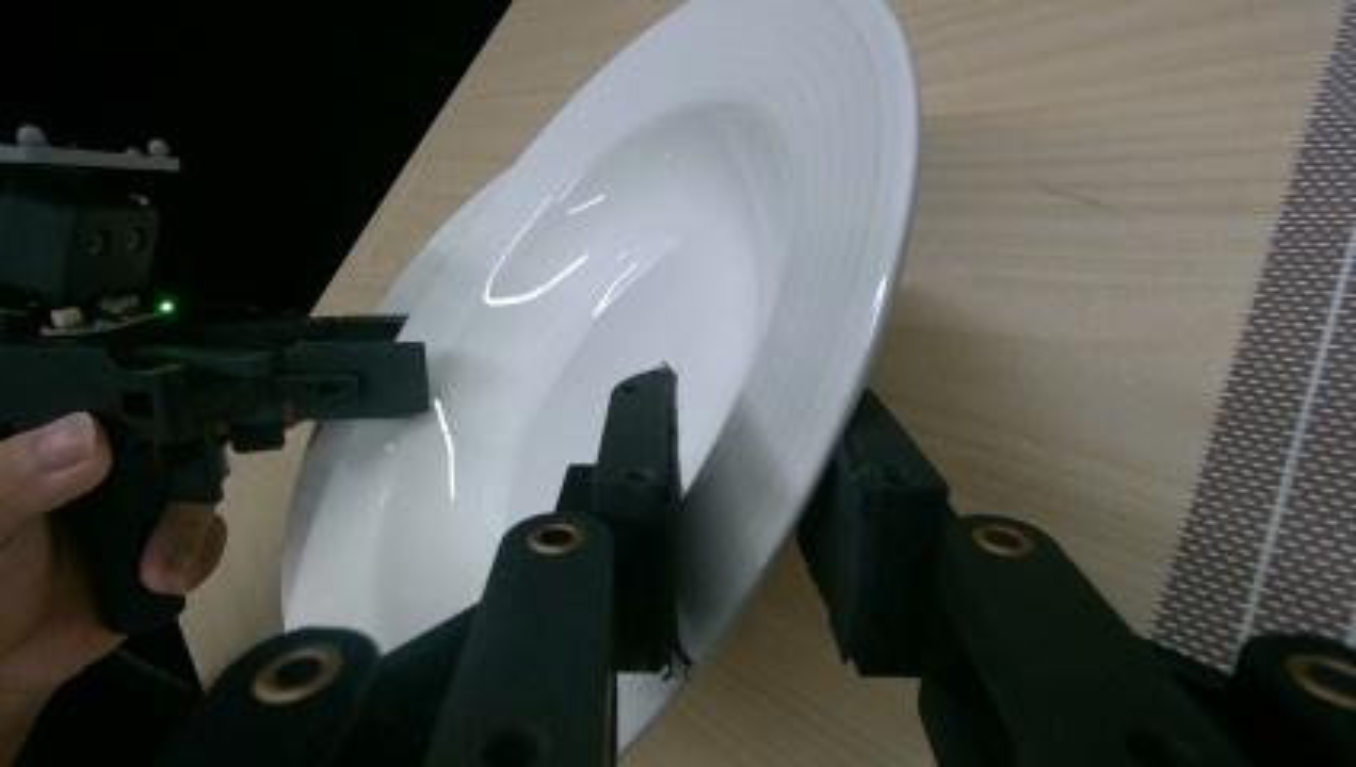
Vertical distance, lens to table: 6 in
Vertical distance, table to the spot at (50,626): 4 in
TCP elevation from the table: 3 in
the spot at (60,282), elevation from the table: 6 in
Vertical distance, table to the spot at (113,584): 3 in
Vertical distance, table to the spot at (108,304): 5 in
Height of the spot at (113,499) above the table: 4 in
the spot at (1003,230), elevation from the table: 0 in
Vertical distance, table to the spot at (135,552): 3 in
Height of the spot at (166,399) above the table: 4 in
